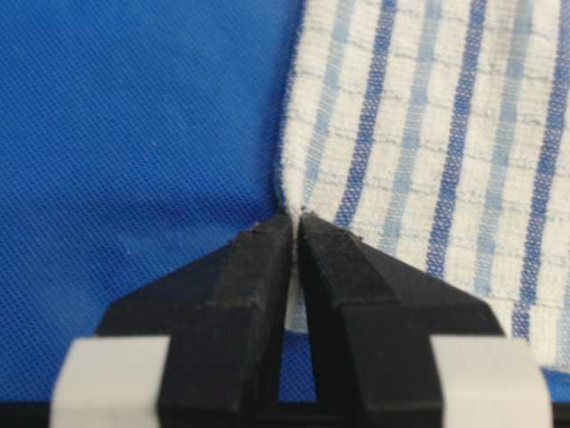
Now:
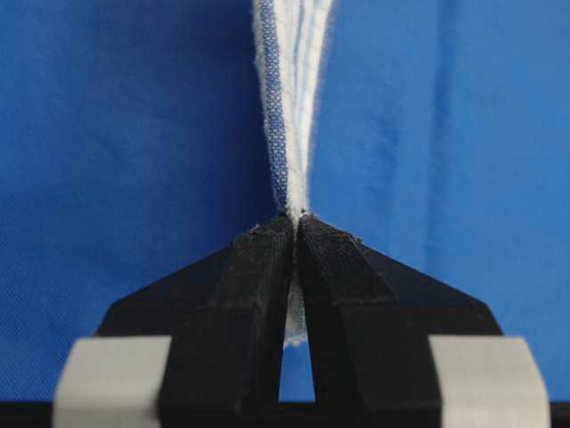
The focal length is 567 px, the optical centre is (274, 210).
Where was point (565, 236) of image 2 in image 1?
out of view
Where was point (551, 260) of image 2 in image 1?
out of view
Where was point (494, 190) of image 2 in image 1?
out of view
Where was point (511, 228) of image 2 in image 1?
out of view
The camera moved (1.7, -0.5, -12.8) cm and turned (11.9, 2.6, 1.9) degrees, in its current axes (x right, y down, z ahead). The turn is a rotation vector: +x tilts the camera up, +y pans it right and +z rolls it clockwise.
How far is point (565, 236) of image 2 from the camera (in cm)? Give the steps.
Same point in image 1: out of view, so can't triangulate
Depth by eye: about 31.3 cm
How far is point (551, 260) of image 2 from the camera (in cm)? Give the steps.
Same point in image 1: out of view, so can't triangulate
Depth by eye: about 30.8 cm
